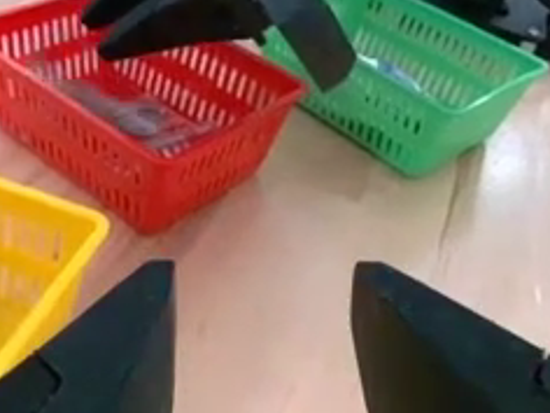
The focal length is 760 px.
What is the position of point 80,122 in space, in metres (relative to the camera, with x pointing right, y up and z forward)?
(-0.090, 0.038, 0.338)

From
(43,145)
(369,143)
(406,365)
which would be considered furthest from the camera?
(369,143)

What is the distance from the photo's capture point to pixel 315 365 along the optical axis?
0.323m

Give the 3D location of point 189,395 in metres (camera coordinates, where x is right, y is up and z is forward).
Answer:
(-0.034, -0.073, 0.296)

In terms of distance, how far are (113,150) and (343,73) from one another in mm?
106

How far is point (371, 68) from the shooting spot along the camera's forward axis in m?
0.426

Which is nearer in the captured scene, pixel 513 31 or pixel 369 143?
pixel 369 143

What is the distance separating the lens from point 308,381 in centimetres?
31.5

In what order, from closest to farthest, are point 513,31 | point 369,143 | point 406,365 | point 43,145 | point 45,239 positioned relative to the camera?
point 406,365 → point 45,239 → point 43,145 → point 369,143 → point 513,31

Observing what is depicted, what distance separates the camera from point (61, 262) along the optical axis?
0.288 metres

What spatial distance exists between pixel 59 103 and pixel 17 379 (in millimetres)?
290

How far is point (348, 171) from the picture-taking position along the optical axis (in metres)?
0.438

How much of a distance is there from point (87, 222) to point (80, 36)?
200mm

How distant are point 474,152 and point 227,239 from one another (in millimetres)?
190

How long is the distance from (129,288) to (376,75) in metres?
0.349

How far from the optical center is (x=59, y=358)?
74mm

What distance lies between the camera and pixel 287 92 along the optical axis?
394 millimetres

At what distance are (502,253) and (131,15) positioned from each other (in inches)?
8.89

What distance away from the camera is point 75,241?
28.3cm

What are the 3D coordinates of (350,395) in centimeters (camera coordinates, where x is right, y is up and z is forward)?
(2.9, -7.6, 31.4)

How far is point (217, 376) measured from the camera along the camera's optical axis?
306 mm

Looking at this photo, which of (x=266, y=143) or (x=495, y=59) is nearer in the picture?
(x=266, y=143)

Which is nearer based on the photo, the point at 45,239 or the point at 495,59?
the point at 45,239
